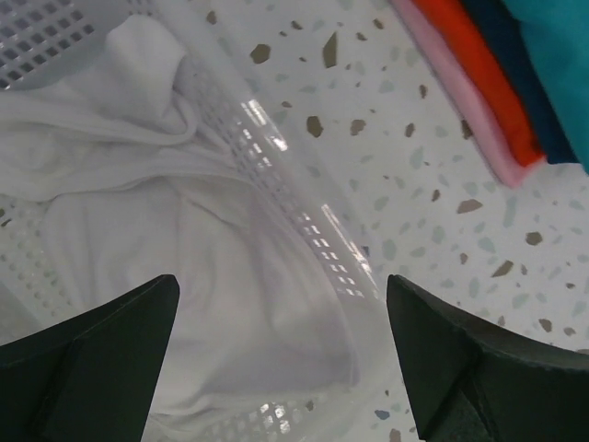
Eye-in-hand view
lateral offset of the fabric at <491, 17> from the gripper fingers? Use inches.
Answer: Right: 6.2 in
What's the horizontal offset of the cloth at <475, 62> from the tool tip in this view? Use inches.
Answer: Right: 6.2 in
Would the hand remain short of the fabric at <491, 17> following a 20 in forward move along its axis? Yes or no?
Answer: No
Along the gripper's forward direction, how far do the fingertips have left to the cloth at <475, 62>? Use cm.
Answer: 21.9 cm
